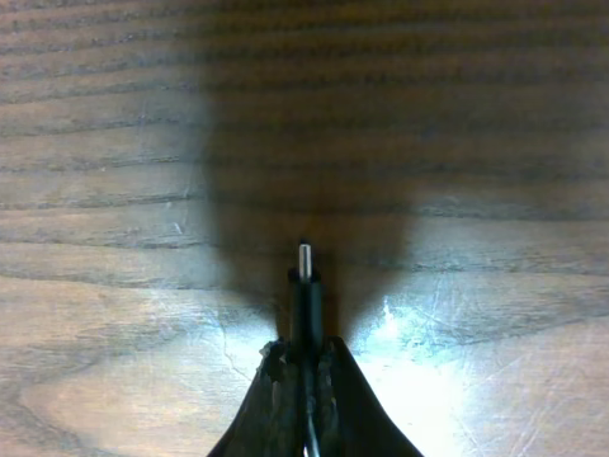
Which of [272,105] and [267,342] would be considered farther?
[267,342]

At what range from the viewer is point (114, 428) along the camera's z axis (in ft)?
0.395

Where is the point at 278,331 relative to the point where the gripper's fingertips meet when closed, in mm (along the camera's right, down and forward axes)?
(-4, -10, 4)

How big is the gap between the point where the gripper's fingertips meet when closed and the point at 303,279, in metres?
0.024

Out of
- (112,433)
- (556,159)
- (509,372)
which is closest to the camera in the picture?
(556,159)

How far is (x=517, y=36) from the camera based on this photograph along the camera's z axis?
0.220 feet

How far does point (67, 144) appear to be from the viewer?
8.2cm

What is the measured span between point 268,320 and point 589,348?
2.83 inches

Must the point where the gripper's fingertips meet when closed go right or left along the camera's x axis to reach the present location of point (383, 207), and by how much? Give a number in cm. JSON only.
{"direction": "right", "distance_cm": 1.8}

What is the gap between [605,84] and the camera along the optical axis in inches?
2.69

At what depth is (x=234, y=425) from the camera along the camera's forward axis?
6.2 centimetres

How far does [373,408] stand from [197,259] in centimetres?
4.9

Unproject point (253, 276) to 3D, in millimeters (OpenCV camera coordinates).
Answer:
(-12, 11, 92)

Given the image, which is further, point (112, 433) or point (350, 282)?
point (112, 433)

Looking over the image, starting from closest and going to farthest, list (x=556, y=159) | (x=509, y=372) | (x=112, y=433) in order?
(x=556, y=159) → (x=509, y=372) → (x=112, y=433)

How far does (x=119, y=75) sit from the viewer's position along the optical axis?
75mm

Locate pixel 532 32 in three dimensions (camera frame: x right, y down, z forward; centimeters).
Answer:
(3.7, -3.2, 6.6)

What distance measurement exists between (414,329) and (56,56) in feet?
0.302

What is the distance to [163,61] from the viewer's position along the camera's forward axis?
0.241 ft

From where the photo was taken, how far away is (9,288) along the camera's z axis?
101 mm

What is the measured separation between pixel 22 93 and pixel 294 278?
6.6 centimetres

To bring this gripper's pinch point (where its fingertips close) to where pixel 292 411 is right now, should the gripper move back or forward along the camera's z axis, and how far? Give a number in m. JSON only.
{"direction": "back", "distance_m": 0.024}

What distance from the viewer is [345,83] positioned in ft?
0.239

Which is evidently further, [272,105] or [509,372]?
[509,372]

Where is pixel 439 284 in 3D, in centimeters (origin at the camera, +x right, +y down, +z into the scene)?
(2.9, 1.2, 8.8)

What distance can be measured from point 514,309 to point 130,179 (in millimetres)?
86
